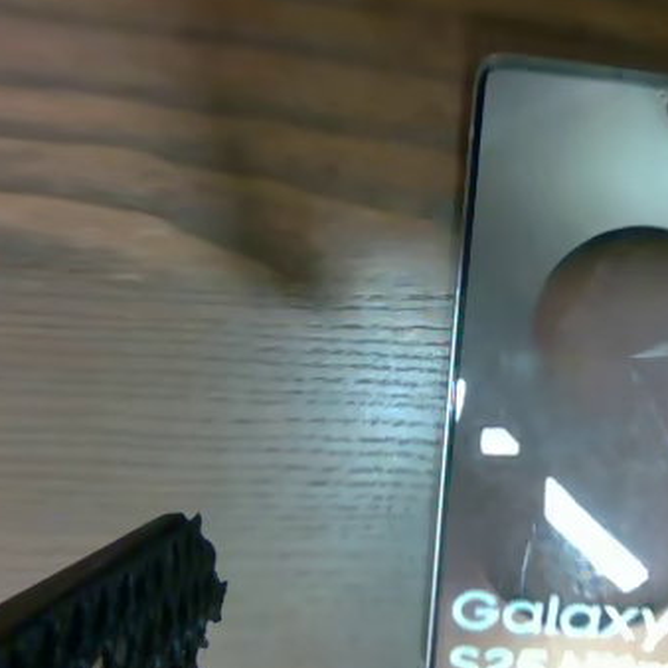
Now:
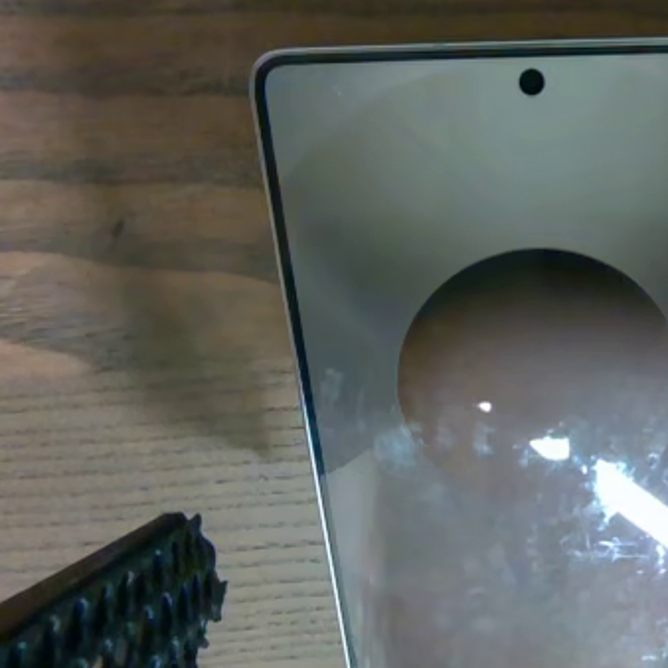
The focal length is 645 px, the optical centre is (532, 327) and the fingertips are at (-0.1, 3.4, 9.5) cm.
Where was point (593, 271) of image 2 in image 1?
out of view
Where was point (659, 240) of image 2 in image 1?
out of view
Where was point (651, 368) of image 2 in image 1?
out of view
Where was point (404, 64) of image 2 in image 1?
[590, 80]
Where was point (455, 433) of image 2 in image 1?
[568, 356]
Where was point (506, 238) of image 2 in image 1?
[635, 216]
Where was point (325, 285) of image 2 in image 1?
[494, 234]
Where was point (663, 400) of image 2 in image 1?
out of view
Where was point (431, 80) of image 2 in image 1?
[608, 95]
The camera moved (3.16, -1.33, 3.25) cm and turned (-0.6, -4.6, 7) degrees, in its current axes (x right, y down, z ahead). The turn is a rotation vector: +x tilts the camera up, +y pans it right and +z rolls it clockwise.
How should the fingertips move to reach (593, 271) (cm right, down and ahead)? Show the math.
Match in image 1: out of view, so can't triangulate
Depth ~ 9.6 cm
Right of the camera = (x - centre x) * depth / focal length = (593 - 532) * 9.6 / 645 = 0.9 cm
Down from the camera = (y - centre y) * depth / focal length = (271 - 327) * 9.6 / 645 = -0.8 cm
From the fingertips = (right, down, depth) - fingertips = (0.9, -0.8, 9.6) - (-0.1, 3.4, 9.5) = (1.0, -4.2, 0.1) cm
Between the fingers? no
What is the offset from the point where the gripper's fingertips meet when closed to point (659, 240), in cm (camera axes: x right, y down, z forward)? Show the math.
Match in image 1: out of view, so can't triangulate
Depth ~ 9.5 cm
Right of the camera = (x - centre x) * depth / focal length = (659 - 532) * 9.5 / 645 = 1.9 cm
Down from the camera = (y - centre y) * depth / focal length = (240 - 327) * 9.5 / 645 = -1.3 cm
From the fingertips = (right, down, depth) - fingertips = (1.9, -1.3, 9.5) - (-0.1, 3.4, 9.5) = (2.0, -4.7, 0.0) cm
Between the fingers? no
